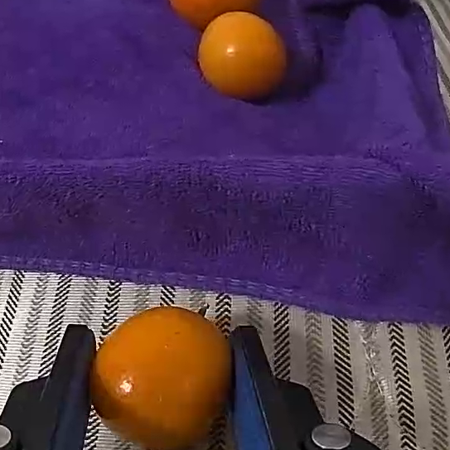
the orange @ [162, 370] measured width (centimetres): 2.9
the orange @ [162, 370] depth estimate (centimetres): 10.1
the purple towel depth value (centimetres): 19.6
